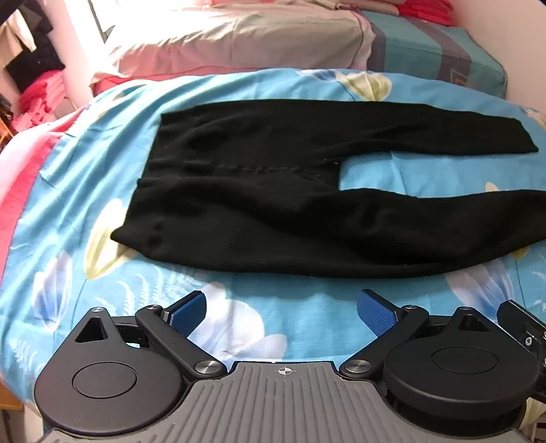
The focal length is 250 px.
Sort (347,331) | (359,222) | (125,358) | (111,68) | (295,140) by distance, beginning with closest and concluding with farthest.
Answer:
(125,358) → (347,331) → (359,222) → (295,140) → (111,68)

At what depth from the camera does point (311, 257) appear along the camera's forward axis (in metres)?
0.272

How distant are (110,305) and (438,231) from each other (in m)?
0.419

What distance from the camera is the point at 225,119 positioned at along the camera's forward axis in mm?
385

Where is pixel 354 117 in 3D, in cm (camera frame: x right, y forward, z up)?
(11.8, 38.2, 18.7)

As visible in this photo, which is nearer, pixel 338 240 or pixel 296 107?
pixel 338 240

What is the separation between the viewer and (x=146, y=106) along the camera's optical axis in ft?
1.315

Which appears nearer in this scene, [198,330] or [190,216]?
[198,330]

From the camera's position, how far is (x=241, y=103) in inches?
15.84

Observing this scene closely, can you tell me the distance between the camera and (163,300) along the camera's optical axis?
0.849 feet

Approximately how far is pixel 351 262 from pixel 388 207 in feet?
0.268

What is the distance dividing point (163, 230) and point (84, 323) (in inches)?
9.52

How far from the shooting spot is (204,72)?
0.773 m

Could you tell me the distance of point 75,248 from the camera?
294 mm

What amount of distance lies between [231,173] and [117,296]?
230 millimetres

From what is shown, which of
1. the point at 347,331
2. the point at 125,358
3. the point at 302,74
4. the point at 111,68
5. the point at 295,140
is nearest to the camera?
the point at 125,358

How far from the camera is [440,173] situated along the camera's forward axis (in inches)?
12.60

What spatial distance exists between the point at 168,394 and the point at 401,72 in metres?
1.085

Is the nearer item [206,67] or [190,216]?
[190,216]

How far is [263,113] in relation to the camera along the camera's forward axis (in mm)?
392

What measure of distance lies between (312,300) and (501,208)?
0.292m

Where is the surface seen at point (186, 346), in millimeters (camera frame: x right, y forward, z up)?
(-31, 72, -38)

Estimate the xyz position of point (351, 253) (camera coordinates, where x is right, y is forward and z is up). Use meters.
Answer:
(0.077, 0.275, -0.026)
